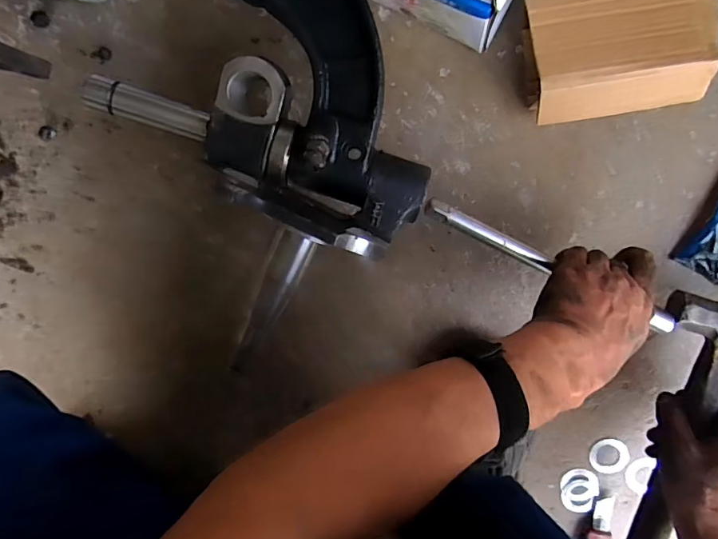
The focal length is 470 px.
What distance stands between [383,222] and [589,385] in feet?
0.603

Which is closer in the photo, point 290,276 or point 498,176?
point 290,276

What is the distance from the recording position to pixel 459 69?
1.421 ft

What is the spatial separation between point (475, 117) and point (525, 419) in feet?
0.950

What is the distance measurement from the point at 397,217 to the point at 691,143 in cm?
30.9

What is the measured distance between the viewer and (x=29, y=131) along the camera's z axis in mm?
495

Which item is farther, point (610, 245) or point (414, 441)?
point (610, 245)

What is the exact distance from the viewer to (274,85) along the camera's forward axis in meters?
0.327

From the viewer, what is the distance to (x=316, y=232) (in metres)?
0.327

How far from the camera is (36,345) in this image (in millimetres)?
531

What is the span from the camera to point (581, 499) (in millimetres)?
501

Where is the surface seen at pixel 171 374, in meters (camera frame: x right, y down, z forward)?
(-0.202, 0.114, 0.524)

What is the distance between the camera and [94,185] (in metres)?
0.490

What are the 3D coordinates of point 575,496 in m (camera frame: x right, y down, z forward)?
(0.240, 0.251, 0.504)

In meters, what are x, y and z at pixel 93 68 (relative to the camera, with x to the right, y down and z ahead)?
(-0.259, -0.197, 0.472)

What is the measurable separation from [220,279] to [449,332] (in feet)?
0.817

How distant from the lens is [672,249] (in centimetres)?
43.9

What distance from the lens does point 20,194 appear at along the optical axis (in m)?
0.504

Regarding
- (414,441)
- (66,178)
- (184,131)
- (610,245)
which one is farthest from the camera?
(66,178)

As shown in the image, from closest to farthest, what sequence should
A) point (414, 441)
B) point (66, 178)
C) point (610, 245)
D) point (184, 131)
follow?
point (414, 441), point (184, 131), point (610, 245), point (66, 178)

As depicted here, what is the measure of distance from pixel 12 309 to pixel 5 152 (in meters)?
0.165

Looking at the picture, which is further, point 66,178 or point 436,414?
point 66,178

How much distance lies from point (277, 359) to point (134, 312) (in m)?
0.161
